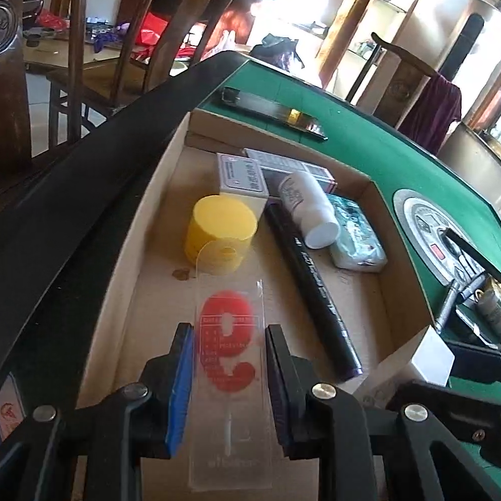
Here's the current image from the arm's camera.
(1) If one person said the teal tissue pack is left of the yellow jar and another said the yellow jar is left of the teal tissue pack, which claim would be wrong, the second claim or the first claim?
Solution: The first claim.
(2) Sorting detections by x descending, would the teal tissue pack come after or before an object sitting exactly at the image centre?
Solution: Before.
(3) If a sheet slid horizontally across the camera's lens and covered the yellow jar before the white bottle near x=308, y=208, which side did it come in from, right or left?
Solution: Left.
